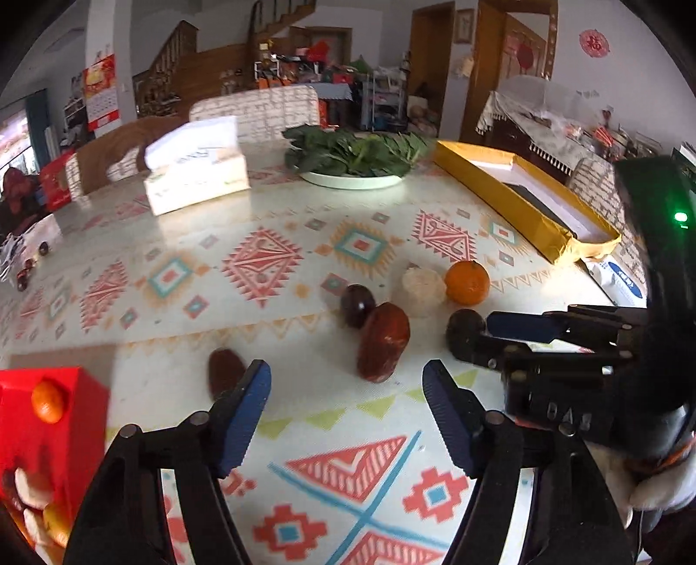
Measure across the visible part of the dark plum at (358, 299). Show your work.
Physical size ≈ 2.7 cm
Edges: (344, 321), (367, 287)
Size in pixels = √((367 - 344)² + (321 - 287)²) = 41 px
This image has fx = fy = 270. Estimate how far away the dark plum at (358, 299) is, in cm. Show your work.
Depth = focal length · physical size / size in pixels = 270 · 2.7 / 41 = 17.8 cm
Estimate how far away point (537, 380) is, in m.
0.079
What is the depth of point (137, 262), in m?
0.223
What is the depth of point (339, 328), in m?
0.181
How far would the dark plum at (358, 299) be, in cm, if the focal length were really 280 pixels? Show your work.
Depth = focal length · physical size / size in pixels = 280 · 2.7 / 41 = 18.4 cm
